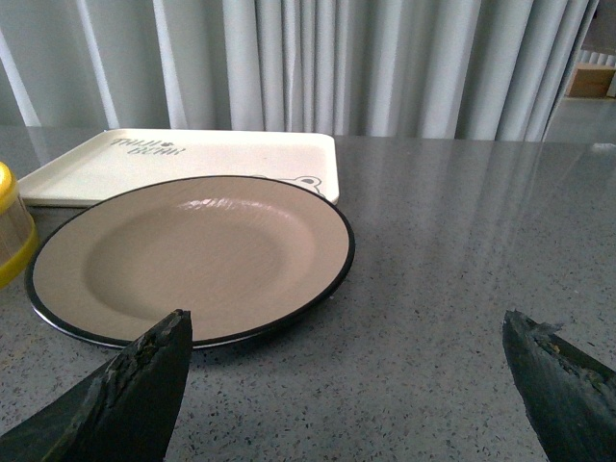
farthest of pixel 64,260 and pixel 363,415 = pixel 64,260
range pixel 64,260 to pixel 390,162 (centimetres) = 45
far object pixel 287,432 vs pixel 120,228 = pixel 120,228
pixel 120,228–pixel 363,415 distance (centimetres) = 24
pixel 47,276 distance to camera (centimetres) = 24
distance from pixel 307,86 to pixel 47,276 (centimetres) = 53
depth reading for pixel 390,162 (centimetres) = 58
